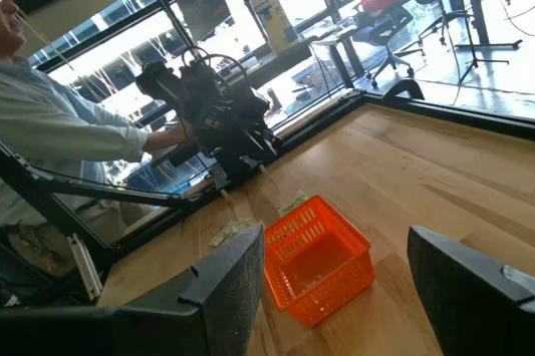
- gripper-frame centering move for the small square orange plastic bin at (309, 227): 0.9 cm to the left, 16.6 cm down
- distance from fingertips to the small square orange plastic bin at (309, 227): 35.4 cm
